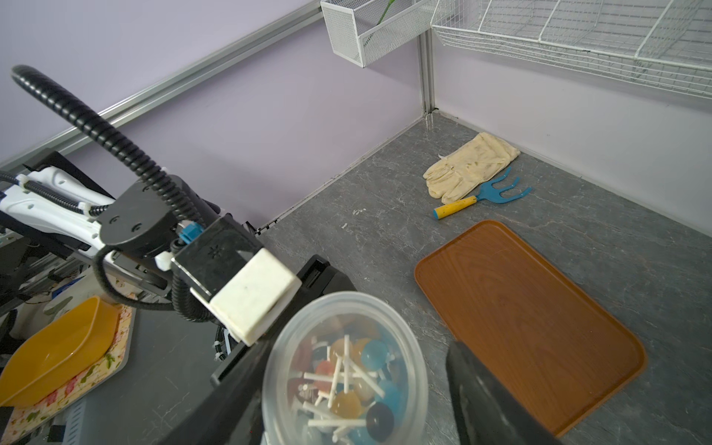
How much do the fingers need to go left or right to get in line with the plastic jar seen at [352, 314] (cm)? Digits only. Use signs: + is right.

-0.3

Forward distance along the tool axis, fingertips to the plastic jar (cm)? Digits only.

1.4

